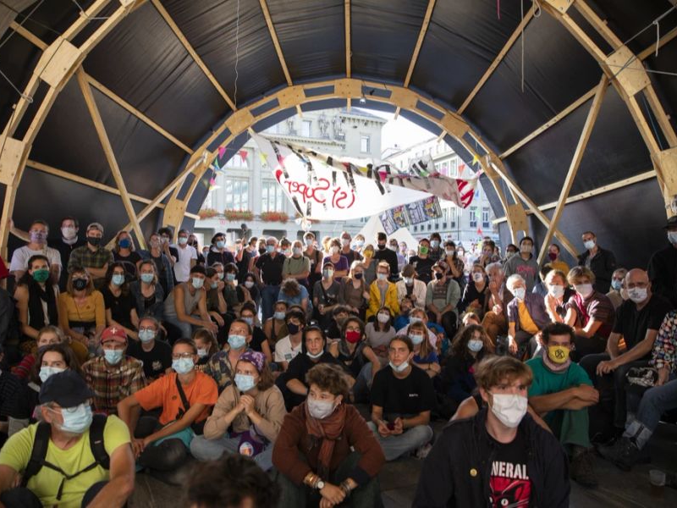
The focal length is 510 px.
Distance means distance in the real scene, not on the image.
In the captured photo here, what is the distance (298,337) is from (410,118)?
828 centimetres

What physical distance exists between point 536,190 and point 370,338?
626 cm

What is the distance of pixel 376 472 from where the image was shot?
3247 mm

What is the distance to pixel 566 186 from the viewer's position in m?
8.22

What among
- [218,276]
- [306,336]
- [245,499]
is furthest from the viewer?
[218,276]

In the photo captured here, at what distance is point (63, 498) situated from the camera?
2795mm

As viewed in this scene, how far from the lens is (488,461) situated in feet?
8.06

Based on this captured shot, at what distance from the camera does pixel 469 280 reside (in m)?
8.61

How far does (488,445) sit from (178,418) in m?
2.81

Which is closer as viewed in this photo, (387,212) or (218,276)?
(218,276)

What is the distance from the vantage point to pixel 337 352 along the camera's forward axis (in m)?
6.14

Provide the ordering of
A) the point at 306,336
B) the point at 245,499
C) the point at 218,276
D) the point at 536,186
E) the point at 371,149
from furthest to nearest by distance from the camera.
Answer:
the point at 371,149, the point at 536,186, the point at 218,276, the point at 306,336, the point at 245,499

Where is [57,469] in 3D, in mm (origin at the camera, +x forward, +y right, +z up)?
(2795, -1532, -1176)

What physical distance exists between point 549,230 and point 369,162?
4160mm

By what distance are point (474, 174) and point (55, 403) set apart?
11258 millimetres

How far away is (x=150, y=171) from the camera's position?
10849 millimetres

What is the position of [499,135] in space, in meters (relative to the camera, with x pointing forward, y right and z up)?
(11.34, 3.59, 2.65)

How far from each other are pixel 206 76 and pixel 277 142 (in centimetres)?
192

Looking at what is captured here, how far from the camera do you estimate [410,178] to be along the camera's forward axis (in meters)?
11.0

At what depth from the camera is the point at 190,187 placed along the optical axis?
1198 centimetres

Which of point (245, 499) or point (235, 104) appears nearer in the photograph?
point (245, 499)

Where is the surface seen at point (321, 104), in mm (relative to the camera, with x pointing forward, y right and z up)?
(12588, -426, 3685)
